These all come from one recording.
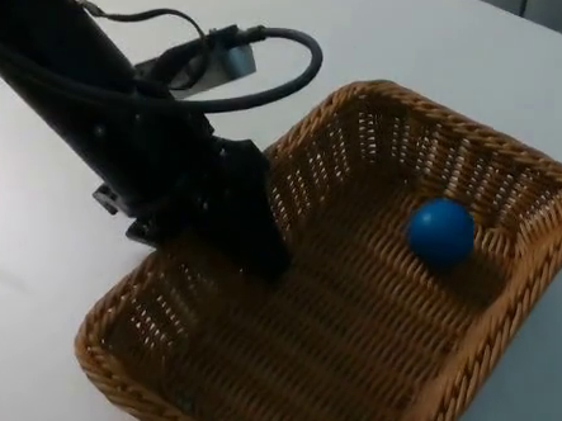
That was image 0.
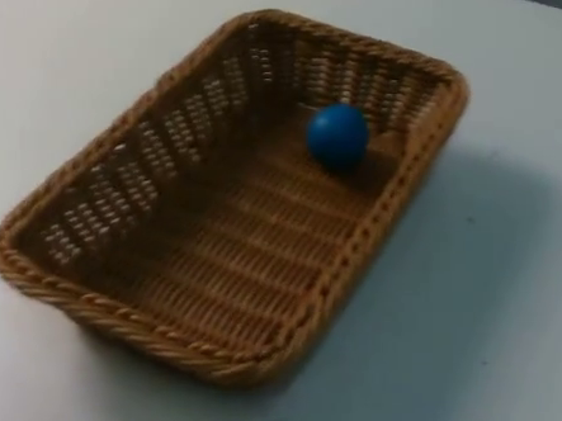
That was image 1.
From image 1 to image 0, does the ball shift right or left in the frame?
right
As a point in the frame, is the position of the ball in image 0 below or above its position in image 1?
below
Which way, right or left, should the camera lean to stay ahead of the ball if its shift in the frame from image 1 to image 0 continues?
right
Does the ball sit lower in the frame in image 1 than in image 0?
no
